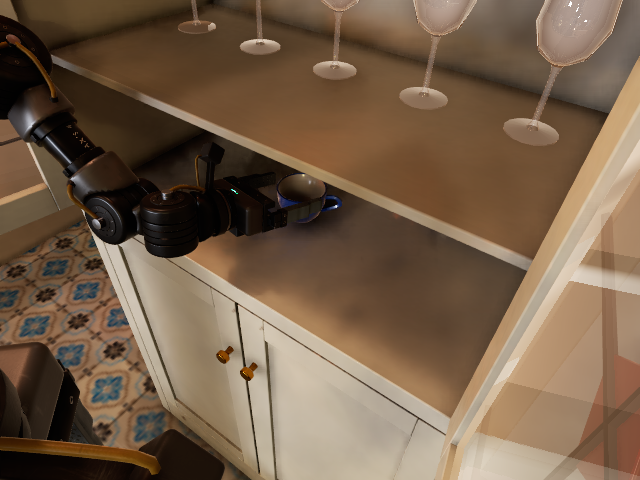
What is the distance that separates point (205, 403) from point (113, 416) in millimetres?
470

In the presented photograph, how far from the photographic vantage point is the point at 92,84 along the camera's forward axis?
30.81 inches

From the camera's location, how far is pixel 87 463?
0.441ft

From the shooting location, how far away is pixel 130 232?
23.56 inches

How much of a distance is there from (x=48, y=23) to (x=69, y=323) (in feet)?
4.39

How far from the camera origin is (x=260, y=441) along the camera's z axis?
106.9 centimetres

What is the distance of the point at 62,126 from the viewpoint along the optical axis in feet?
1.90

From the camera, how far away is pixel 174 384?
127.6cm

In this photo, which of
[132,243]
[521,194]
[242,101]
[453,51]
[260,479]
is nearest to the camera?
[521,194]

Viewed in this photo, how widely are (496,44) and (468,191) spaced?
1.045 ft

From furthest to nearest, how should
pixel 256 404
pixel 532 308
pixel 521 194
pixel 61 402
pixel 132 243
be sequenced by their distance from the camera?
pixel 256 404, pixel 132 243, pixel 521 194, pixel 532 308, pixel 61 402

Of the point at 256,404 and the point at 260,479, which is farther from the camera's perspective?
the point at 260,479

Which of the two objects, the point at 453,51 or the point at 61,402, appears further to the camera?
the point at 453,51

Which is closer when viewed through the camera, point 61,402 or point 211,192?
point 61,402

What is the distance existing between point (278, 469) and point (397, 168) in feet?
3.11

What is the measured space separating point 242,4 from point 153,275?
1.869 ft

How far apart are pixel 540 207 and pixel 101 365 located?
159.2 centimetres

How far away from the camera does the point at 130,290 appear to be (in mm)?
1016

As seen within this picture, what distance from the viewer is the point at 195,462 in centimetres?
13.7

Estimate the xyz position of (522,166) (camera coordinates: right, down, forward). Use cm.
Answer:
(23.1, -8.4, 50.7)

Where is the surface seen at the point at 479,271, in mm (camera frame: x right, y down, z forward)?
(270, 53, 751)

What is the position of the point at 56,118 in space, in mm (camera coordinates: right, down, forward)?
(-339, -157, 573)

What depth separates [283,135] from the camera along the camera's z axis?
53.6 cm
